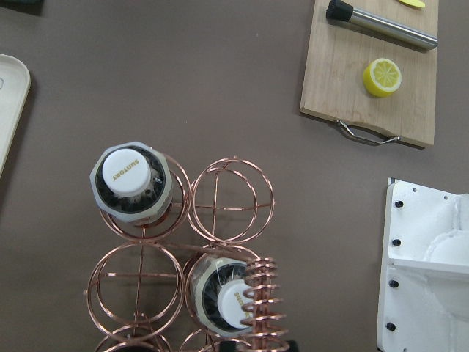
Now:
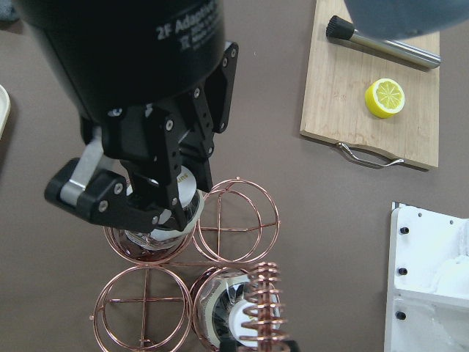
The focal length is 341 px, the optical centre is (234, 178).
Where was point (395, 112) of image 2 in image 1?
[391, 91]
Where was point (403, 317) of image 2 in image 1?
[396, 286]
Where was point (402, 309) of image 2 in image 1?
[395, 277]
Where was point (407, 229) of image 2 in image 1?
[401, 203]
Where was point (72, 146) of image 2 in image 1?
[86, 120]
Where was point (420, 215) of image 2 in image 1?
[414, 190]
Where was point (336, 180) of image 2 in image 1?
[334, 155]
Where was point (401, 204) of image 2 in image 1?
[396, 180]
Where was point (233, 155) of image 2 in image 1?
[235, 131]
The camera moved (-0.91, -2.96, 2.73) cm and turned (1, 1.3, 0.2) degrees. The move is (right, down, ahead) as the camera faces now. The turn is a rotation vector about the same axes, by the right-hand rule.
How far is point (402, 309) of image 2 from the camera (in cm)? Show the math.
Same point in image 1: (395, 277)
Lens distortion: small
Corrected for the turn = (395, 277) rotated by (-1, -1.3, -0.2) degrees = (387, 282)
Disparity in y = 282 - 309 = -27 px
Pixels from centre = 282 - 178 = 104 px
Depth = (focal length · move down - pixels from centre · move ahead) / disparity = (341 · (-2.96) - 104 · 2.73) / (-27) = (-1009.36 - 283.92) / (-27) = -1293.28 / (-27) = 47.9 cm
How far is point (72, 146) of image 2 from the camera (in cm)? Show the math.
Same point in image 1: (86, 120)
Lens distortion: small
Corrected for the turn = (86, 120) rotated by (-1, -1.3, -0.2) degrees = (77, 126)
Disparity in y = 126 - 146 = -20 px
Pixels from centre = 126 - 178 = -52 px
Depth = (focal length · move down - pixels from centre · move ahead) / disparity = (341 · (-2.96) - (-52) · 2.73) / (-20) = (-1009.36 - (-141.96)) / (-20) = -867.4 / (-20) = 43.4 cm
